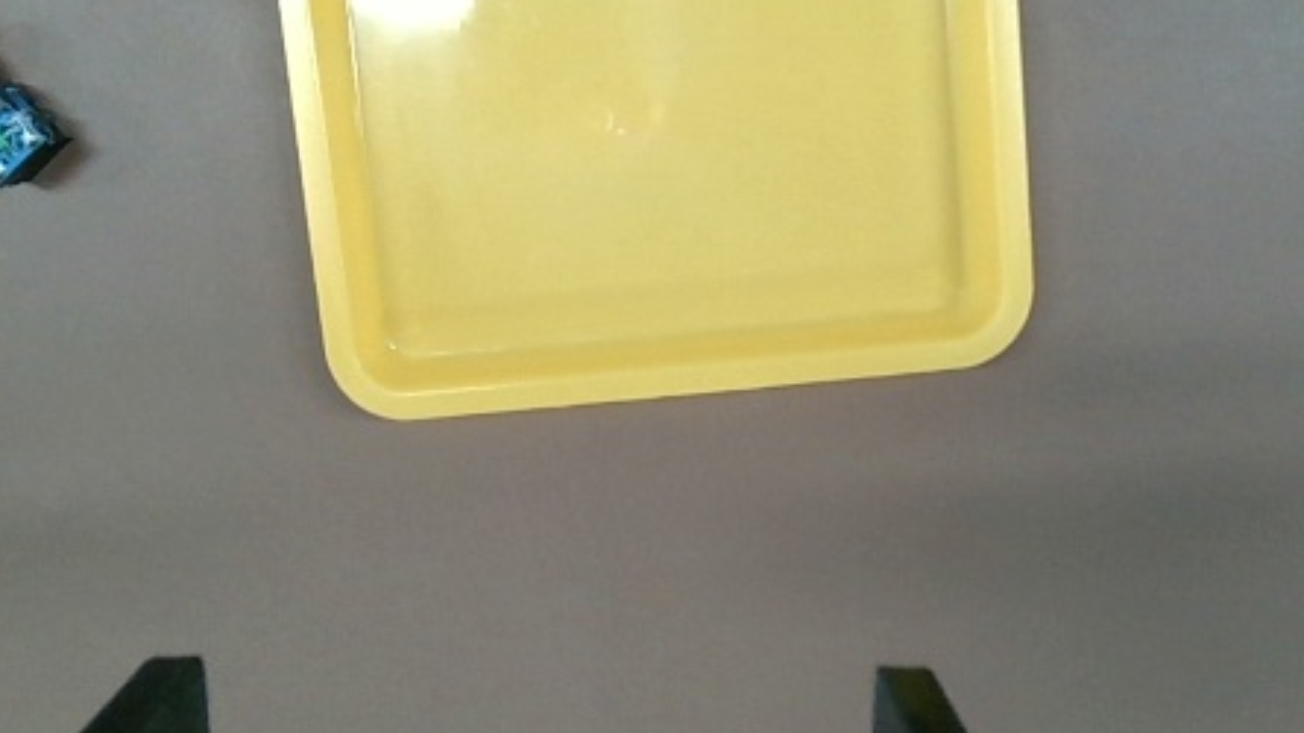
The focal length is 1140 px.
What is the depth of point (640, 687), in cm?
58.2
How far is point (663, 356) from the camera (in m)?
0.55
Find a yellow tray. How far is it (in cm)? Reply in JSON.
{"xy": [660, 83], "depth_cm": 54.4}
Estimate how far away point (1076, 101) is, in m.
0.54
